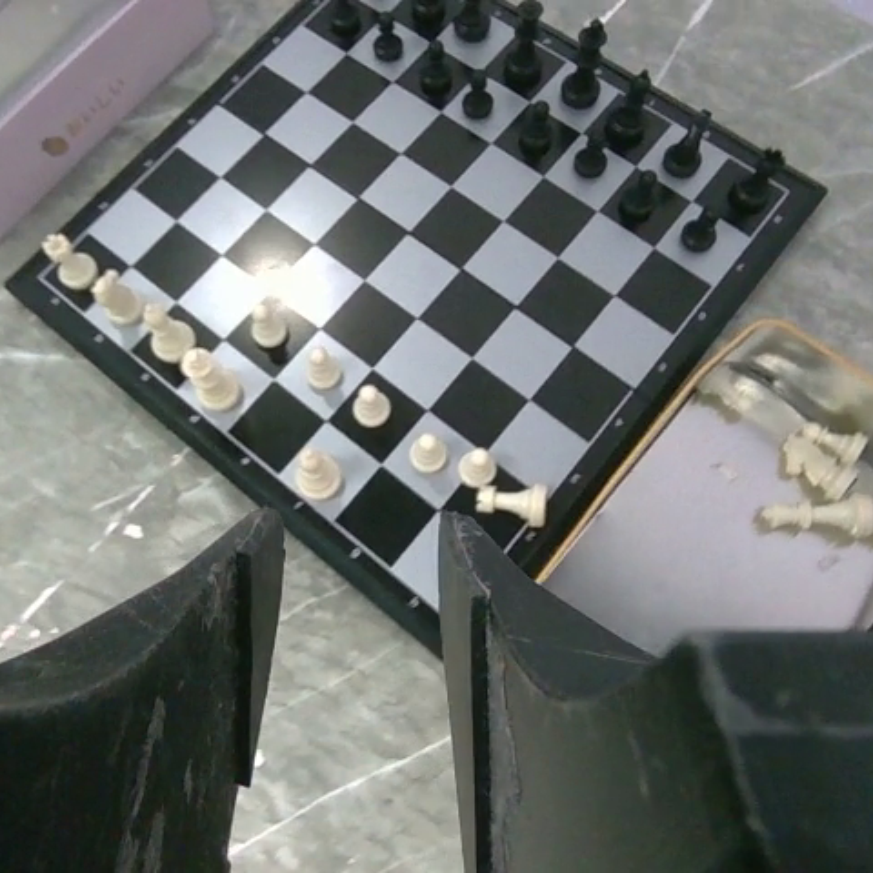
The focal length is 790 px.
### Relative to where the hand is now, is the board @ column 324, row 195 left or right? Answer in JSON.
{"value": "left"}

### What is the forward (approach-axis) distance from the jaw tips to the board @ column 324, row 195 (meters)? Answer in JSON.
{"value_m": 0.255}

